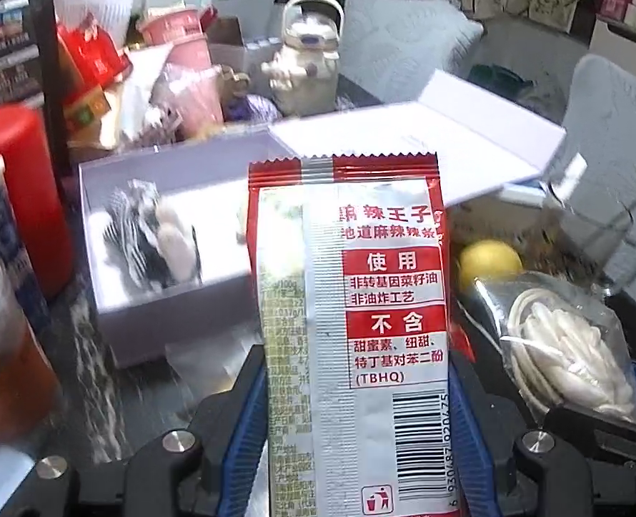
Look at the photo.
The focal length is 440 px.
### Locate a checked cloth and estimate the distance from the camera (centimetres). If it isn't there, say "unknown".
unknown

### closer to camera: the surface at (33, 341) or the surface at (562, 28)?
the surface at (33, 341)

### Find the distance between the red-and-silver snack packet at (355, 367) and the camera. If it isn't there, say "unknown".
10.9 cm

